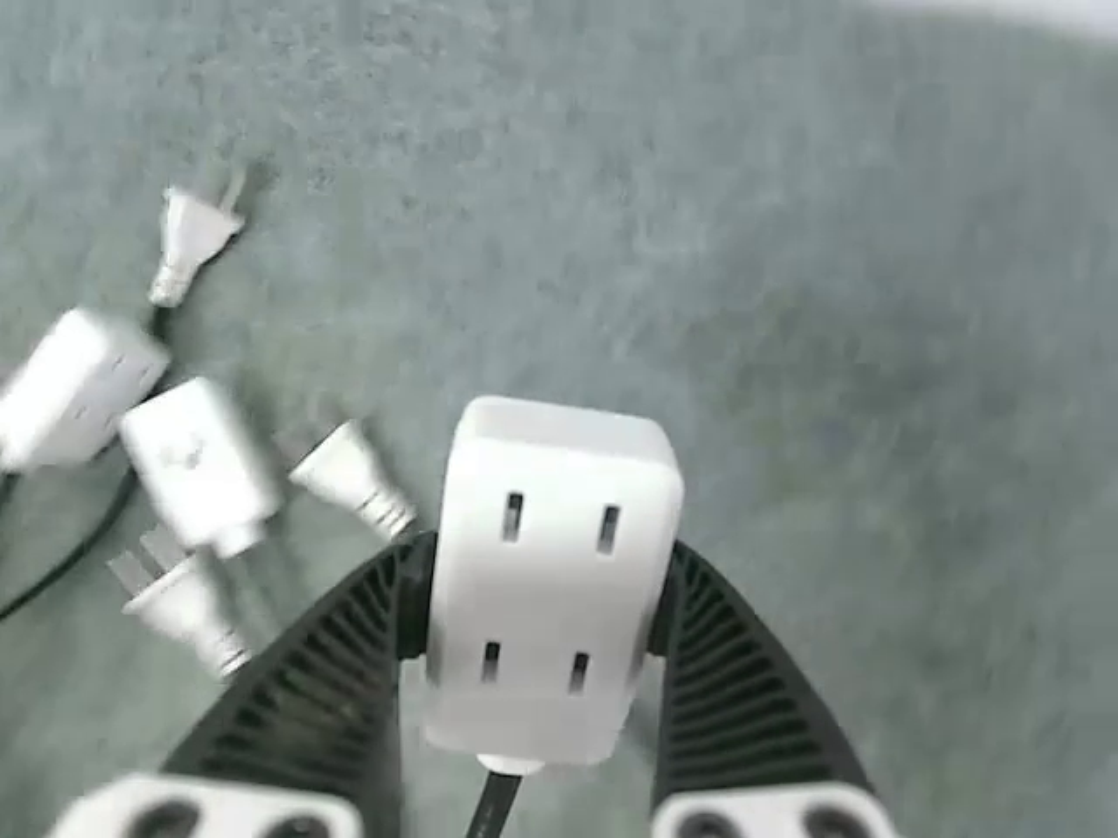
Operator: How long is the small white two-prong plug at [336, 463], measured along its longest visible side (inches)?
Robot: 1.8 inches.
